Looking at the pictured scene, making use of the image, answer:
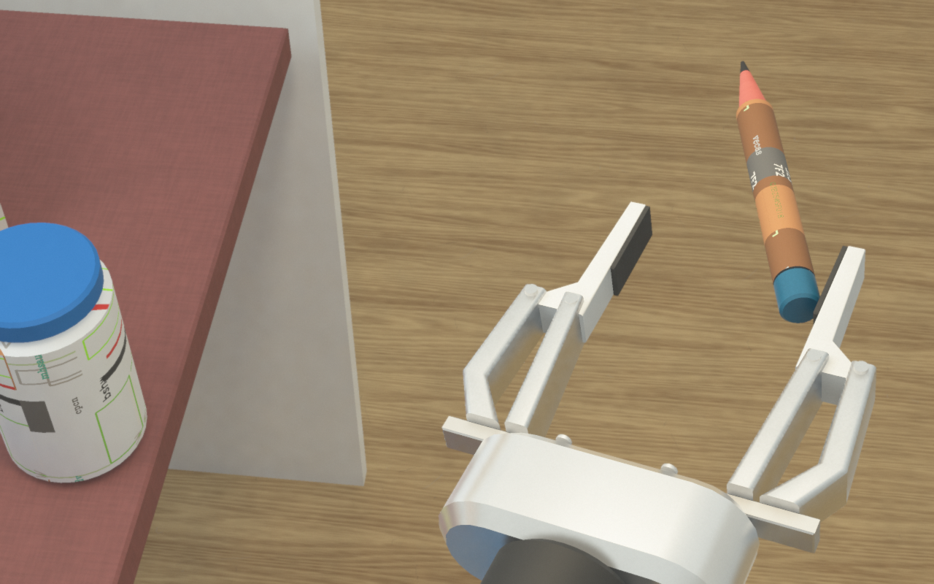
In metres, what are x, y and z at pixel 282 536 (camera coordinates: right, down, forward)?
(-0.191, 0.253, 1.582)

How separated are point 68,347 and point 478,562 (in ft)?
1.216

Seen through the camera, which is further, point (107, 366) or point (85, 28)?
point (85, 28)

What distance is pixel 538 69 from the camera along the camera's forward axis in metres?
2.082

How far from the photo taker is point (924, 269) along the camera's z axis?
5.992ft

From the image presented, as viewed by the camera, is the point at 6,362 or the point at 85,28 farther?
the point at 85,28

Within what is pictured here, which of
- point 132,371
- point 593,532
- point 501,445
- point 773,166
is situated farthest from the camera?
point 132,371

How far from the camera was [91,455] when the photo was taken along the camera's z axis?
83.0 cm

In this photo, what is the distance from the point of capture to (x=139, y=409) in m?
0.852

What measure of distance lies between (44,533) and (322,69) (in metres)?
0.507

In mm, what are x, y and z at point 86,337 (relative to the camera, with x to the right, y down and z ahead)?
(-192, 23, 773)

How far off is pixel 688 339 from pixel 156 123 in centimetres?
86.4

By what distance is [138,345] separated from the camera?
915mm

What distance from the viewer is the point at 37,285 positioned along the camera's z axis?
766mm

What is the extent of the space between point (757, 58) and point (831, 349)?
166.8 cm

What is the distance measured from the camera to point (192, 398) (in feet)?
5.063

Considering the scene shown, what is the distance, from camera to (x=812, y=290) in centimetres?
50.7
